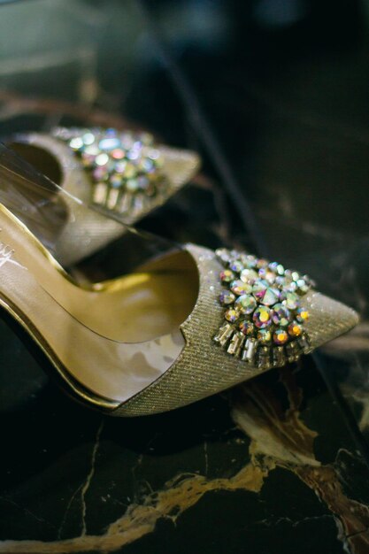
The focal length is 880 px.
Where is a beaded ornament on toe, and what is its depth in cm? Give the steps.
Position in the image: (262, 311)
Opposite edges: (241, 252), (280, 365)
Size in pixels = √((280 - 241)² + (365 - 252)²) = 120 px
Physical size ≈ 5.7 cm
Distance from the camera = focal length × physical size / size in pixels = 880 × 5.7 / 120 = 41.8 cm
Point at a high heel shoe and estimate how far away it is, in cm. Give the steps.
Position in the image: (104, 179)
Opposite edges: (5, 143), (189, 179)
Size in pixels = √((189 - 5)² + (179 - 143)²) = 187 px
Physical size ≈ 11.1 cm
Distance from the camera = focal length × physical size / size in pixels = 880 × 11.1 / 187 = 52.2 cm
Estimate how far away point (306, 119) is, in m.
0.628
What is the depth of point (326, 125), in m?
0.619
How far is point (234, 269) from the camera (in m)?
0.431
